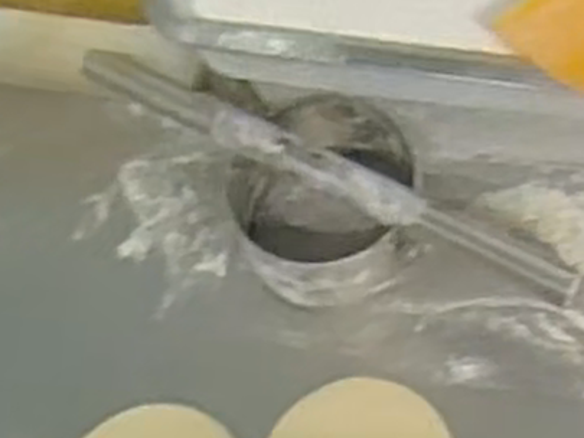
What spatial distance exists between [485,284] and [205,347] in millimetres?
166

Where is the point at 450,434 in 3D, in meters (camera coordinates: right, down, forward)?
(0.086, 0.117, 0.630)

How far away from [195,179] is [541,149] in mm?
220

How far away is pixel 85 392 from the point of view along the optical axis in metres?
0.688

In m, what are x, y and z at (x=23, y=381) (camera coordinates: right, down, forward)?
(-0.149, 0.091, 0.694)

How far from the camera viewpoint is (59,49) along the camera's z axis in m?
0.709

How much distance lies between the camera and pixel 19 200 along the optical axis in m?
0.754

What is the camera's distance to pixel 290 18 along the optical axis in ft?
2.221

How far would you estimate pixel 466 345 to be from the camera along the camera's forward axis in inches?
25.70

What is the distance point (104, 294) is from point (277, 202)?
0.375 ft

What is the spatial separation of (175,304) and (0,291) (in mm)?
103

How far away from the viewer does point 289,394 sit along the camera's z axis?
67.2 centimetres

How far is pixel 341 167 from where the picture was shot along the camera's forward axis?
62.8 centimetres

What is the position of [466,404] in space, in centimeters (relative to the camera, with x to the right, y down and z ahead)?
(9.6, 10.2, 63.6)

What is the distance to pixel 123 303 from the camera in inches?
27.92

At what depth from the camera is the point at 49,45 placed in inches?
27.94
